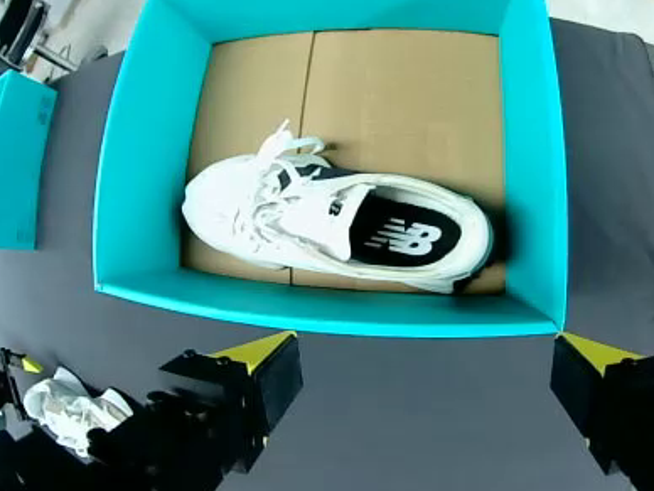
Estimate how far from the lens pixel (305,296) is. 0.303 m
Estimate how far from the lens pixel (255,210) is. 0.280 m
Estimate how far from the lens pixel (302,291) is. 0.326 m
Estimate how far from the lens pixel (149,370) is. 0.427 m
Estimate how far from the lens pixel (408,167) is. 0.331 m
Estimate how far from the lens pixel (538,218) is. 0.215 m
